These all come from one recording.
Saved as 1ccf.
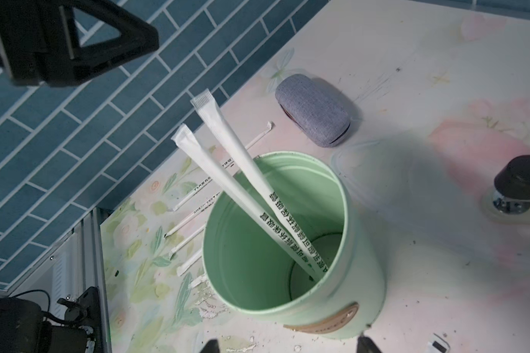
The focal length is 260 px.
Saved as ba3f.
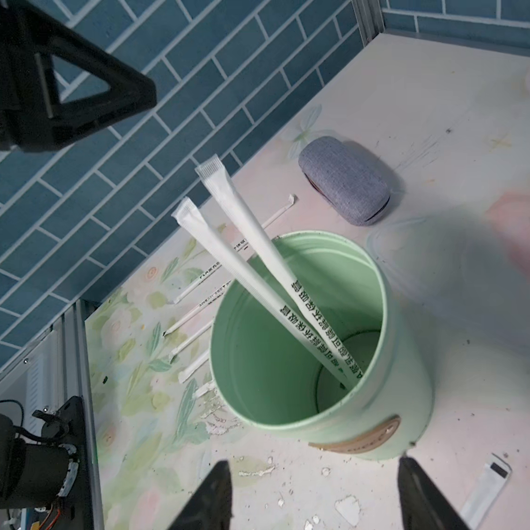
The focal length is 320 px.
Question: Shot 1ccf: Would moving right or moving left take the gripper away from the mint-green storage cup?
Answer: left

